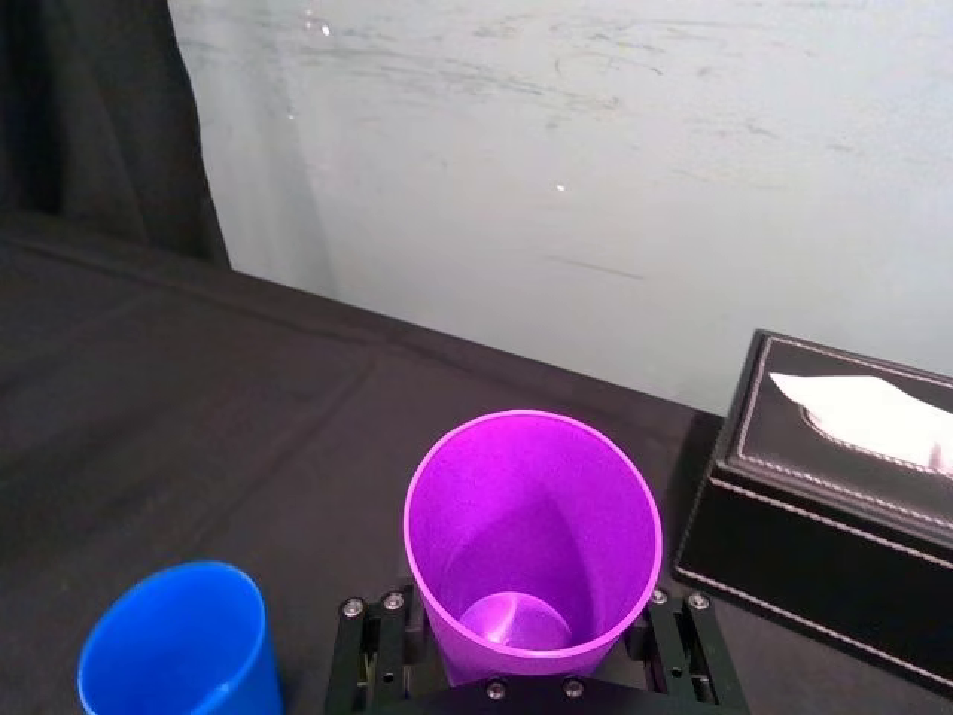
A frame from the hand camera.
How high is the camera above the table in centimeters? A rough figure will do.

About 30 centimeters.

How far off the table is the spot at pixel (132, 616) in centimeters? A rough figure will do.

About 8 centimeters.

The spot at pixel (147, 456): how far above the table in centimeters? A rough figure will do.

About 0 centimeters.

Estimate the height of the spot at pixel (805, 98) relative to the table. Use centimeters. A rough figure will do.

About 16 centimeters.

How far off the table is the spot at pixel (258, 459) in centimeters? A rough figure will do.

About 0 centimeters.

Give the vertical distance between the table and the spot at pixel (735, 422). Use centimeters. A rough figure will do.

About 9 centimeters.

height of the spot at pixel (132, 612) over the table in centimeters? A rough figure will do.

About 8 centimeters.

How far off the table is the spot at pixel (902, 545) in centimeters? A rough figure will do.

About 9 centimeters.

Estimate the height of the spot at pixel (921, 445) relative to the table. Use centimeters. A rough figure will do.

About 10 centimeters.

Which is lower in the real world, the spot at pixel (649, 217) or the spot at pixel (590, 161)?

The spot at pixel (649, 217).

